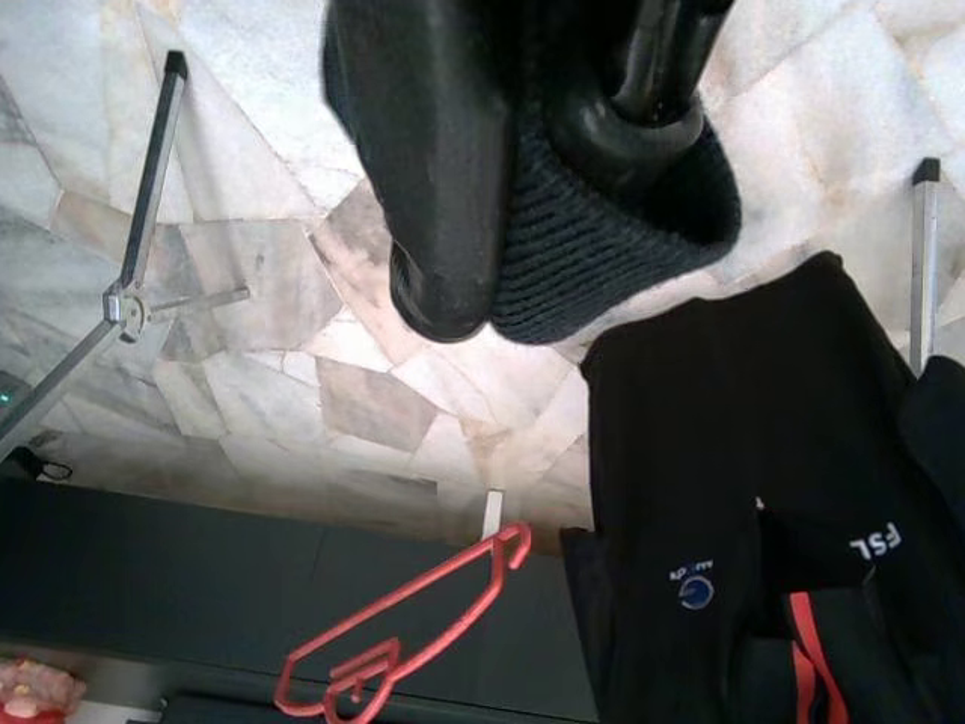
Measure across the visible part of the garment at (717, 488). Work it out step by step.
Actual size ≈ 35.3 cm
Endpoints: (591, 488), (941, 488)
Size in pixels = 941 - 591 = 350 px
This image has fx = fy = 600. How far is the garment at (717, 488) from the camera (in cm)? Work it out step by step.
Depth = focal length · actual size / size in pixels = 600 · 35.3 / 350 = 60.5 cm
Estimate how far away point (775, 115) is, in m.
0.797
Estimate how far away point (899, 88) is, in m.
0.757
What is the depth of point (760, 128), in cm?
81.2
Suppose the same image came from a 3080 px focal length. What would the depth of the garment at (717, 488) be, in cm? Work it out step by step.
Depth = focal length · actual size / size in pixels = 3080 · 35.3 / 350 = 310.6 cm
